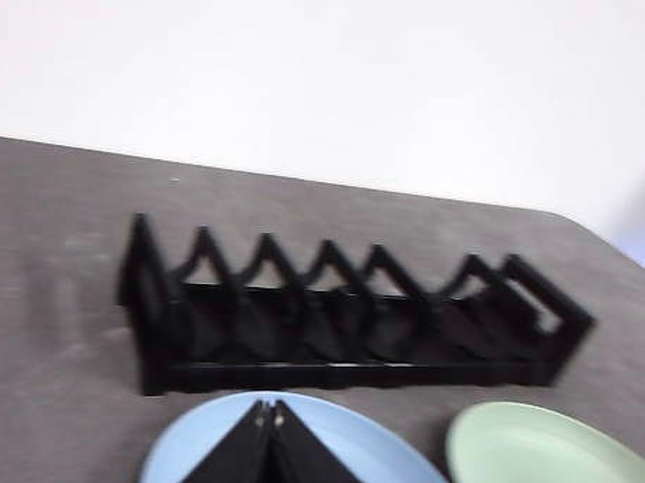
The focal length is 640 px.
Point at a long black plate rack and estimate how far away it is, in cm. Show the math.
Pixel: (500, 326)
Edge pixels: (120, 302), (574, 350)
Apparent span = sqrt((574 - 120)**2 + (350 - 302)**2) = 457 px
Real span ~ 40.7 cm
Distance = focal length * real span / apparent span = 640 * 40.7 / 457 = 57.0 cm
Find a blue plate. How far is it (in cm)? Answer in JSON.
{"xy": [367, 448], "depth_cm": 43.4}
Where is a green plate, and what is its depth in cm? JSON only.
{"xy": [544, 479], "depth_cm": 48.7}
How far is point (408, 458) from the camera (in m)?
0.423
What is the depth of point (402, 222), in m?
0.875
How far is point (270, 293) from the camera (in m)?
0.558
